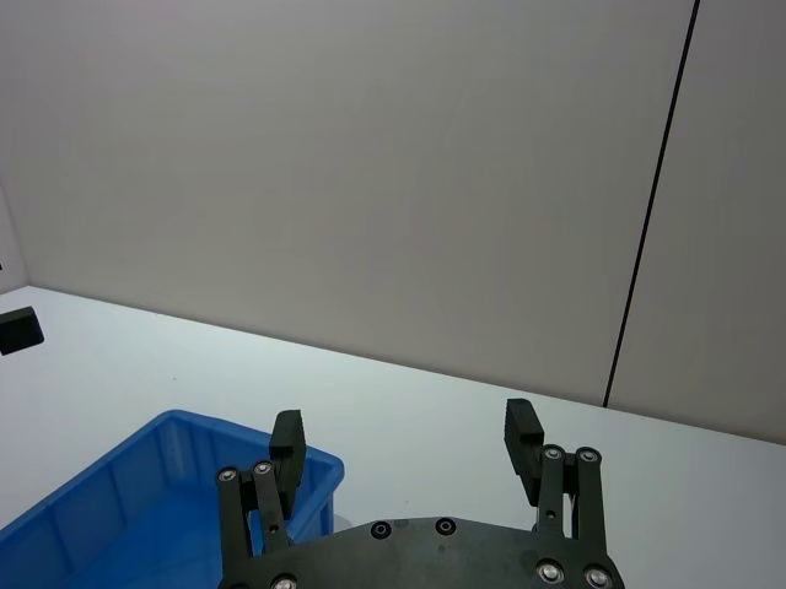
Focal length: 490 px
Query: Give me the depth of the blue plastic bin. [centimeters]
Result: 40.2 cm
